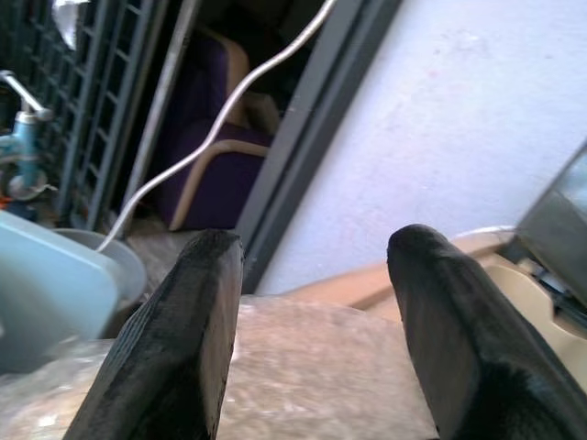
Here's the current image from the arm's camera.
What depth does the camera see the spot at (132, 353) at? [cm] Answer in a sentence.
The distance between the lens and the spot at (132, 353) is 5.9 centimeters.
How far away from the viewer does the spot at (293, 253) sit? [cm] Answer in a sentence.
The camera sees the spot at (293, 253) at a depth of 78.5 centimeters.
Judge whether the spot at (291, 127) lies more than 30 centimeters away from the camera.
Yes.
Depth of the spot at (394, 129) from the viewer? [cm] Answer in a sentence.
The range from the camera to the spot at (394, 129) is 63.1 centimeters.
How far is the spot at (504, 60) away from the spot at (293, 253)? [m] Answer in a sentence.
A string stretched from the spot at (504, 60) to the spot at (293, 253) would measure 0.499 meters.
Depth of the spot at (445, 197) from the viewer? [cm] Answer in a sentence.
From the lens, the spot at (445, 197) is about 58.6 centimeters away.
